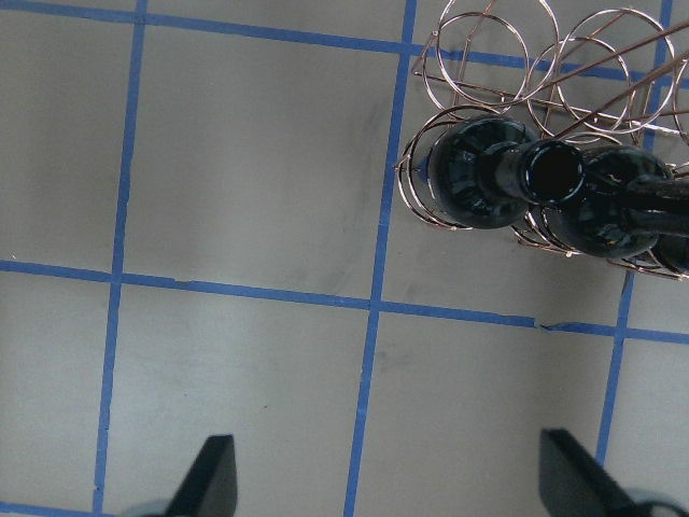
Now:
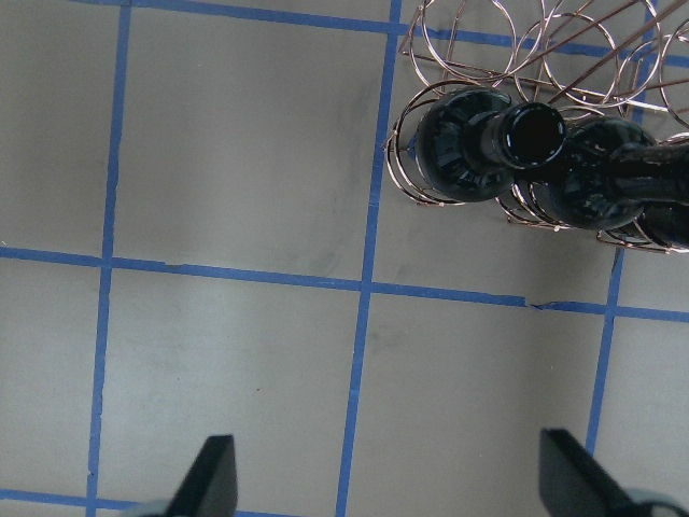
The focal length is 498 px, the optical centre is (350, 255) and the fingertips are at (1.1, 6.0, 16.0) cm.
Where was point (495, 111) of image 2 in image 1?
[512, 142]
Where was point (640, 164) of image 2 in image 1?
[656, 198]
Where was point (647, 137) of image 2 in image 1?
[661, 166]
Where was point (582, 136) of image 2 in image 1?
[597, 165]
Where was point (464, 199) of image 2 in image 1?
[477, 226]
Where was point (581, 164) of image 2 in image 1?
[596, 192]
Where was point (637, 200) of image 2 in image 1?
[651, 232]
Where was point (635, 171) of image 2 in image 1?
[651, 205]
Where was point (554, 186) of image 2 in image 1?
[568, 214]
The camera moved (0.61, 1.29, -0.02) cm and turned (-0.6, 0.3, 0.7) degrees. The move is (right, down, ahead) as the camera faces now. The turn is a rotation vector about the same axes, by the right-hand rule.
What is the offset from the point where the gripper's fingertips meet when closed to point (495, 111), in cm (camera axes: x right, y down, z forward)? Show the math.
In image 1: (512, 142)
Lens distortion: small
Without the rotation = (512, 142) rotated by (0.6, -0.3, -0.7) degrees = (508, 135)
Shift in y = 135 − 111 = 24 px
Pixels from centre = 135 − 255 = -120 px
Depth = (focal length × move down − pixels from centre × move ahead) ÷ shift = (498 × 1.29 − (-120) × (-0.02)) ÷ 24 = (642.42 − 2.4) ÷ 24 = 640.02 ÷ 24 = 26.7 cm
Right of the camera = (x − centre x) × depth ÷ focal length = (495 − 350) × 26.7 ÷ 498 = 7.8 cm
Down from the camera = (y − centre y) × depth ÷ focal length = (111 − 255) × 26.7 ÷ 498 = -7.7 cm
From the fingertips = (right, down, depth) − fingertips = (7.8, -7.7, 26.7) − (1.1, 6.0, 16.0) = (6.7, -13.7, 10.7) cm
Between the fingers? no
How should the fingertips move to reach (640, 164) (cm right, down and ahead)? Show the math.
In image 1: (656, 198)
Lens distortion: small
Without the rotation = (656, 198) rotated by (0.6, -0.3, -0.7) degrees = (652, 189)
Shift in y = 189 − 164 = 25 px
Pixels from centre = 189 − 255 = -66 px
Depth = (focal length × move down − pixels from centre × move ahead) ÷ shift = (498 × 1.29 − (-66) × (-0.02)) ÷ 25 = (642.42 − 1.32) ÷ 25 = 641.1 ÷ 25 = 25.6 cm
Right of the camera = (x − centre x) × depth ÷ focal length = (640 − 350) × 25.6 ÷ 498 = 14.9 cm
Down from the camera = (y − centre y) × depth ÷ focal length = (164 − 255) × 25.6 ÷ 498 = -4.7 cm
From the fingertips = (right, down, depth) − fingertips = (14.9, -4.7, 25.6) − (1.1, 6.0, 16.0) = (13.8, -10.7, 9.6) cm
Between the fingers? no
